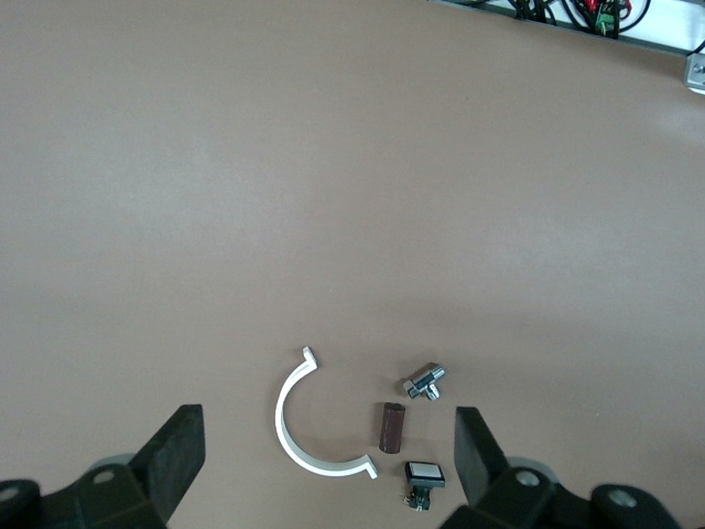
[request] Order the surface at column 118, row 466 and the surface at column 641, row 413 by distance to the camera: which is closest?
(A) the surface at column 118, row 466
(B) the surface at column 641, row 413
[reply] (A) the surface at column 118, row 466
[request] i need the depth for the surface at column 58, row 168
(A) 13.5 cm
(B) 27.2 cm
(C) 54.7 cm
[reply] (C) 54.7 cm
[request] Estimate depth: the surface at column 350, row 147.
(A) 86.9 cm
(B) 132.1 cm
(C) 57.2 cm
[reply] (C) 57.2 cm
